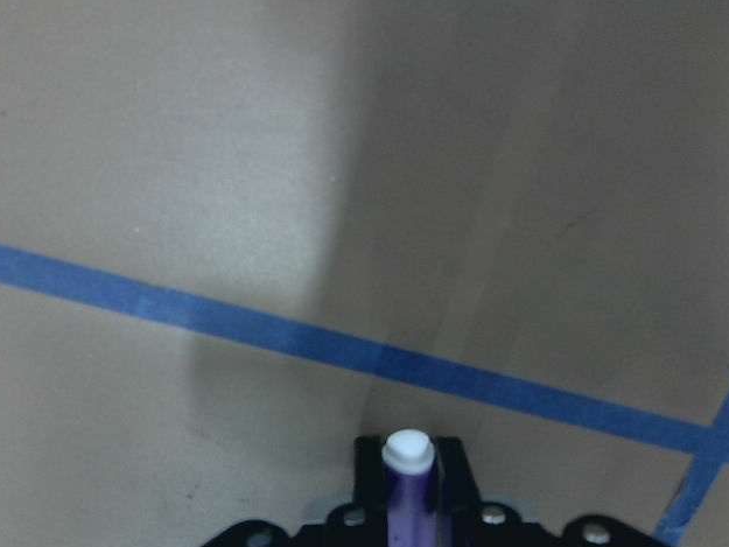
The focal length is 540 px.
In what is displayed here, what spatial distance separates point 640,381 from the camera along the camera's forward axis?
0.156 metres

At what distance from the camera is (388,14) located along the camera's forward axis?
124mm

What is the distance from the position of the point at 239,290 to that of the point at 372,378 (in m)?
0.044

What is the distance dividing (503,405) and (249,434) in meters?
0.073

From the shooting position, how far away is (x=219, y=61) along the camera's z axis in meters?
0.124

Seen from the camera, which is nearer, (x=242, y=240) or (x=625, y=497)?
(x=242, y=240)

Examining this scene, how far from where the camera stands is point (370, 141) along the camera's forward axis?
0.433 ft

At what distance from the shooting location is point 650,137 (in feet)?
0.444

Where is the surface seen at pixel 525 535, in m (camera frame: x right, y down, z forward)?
(0.031, 0.051, 0.105)

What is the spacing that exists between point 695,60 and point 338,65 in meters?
0.086

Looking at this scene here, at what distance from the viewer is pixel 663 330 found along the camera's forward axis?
0.498ft

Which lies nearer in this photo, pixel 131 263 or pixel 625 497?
pixel 131 263

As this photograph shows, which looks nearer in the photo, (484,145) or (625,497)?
(484,145)

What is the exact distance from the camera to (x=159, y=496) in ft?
0.518

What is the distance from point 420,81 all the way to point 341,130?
22 mm

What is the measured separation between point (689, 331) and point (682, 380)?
1.6cm

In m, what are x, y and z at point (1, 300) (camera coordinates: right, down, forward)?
(-0.093, 0.007, 0.138)

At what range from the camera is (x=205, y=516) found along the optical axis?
0.529 ft

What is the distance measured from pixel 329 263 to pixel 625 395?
9.5cm

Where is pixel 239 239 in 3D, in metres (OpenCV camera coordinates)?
(-0.032, -0.009, 0.137)

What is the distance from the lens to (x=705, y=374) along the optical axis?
15.7 centimetres
